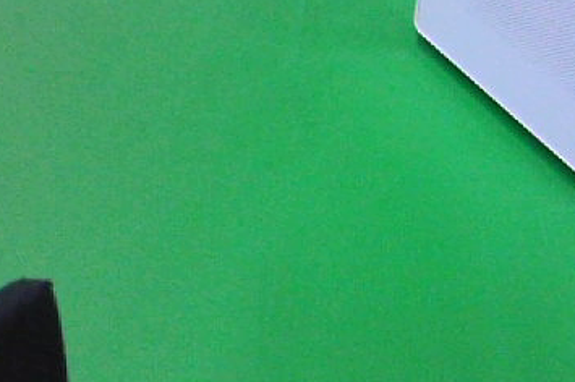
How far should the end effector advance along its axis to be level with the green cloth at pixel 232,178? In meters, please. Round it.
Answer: 0.32
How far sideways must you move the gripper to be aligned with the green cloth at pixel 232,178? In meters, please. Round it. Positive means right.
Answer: -0.09
